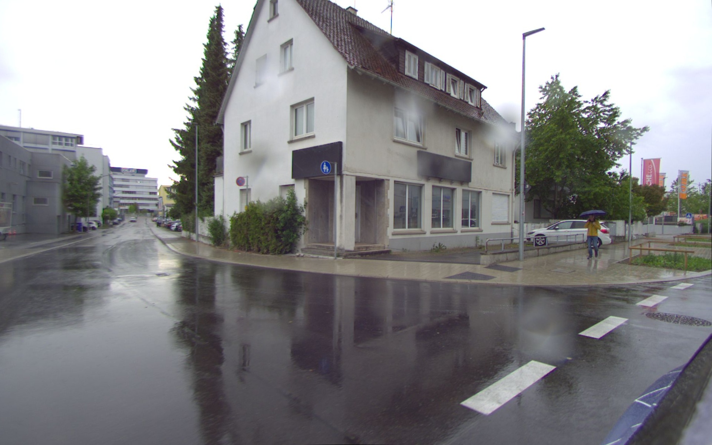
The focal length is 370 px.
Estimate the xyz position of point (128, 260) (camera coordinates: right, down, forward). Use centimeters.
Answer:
(-819, 150, 1351)

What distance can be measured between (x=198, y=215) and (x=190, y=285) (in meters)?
16.6

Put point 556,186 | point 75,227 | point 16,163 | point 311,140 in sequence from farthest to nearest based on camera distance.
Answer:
point 75,227 → point 16,163 → point 556,186 → point 311,140

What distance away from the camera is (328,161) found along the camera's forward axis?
1228cm

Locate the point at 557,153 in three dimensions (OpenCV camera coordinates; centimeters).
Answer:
(1428, -433, 2553)

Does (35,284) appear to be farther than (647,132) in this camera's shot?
No

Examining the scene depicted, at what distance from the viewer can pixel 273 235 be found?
14.7 m

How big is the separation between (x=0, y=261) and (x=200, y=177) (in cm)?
1236

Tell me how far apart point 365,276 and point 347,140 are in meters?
5.24

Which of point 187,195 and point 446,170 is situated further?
point 187,195

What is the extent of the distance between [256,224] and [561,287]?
11.1 m

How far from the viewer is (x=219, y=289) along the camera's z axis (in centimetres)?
2032

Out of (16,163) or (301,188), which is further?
(16,163)

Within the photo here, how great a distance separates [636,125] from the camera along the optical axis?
2459cm

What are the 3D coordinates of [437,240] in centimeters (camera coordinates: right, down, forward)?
(389, 99, 1670)

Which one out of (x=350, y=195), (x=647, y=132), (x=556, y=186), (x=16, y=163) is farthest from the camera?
(x=16, y=163)

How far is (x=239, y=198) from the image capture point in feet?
60.3

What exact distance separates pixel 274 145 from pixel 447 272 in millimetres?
9554

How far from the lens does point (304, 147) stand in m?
14.5

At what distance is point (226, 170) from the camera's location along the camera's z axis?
1940 cm

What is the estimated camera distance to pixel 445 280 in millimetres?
9335

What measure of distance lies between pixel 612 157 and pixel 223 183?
85.9 feet

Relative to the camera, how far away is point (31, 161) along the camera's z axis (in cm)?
4567
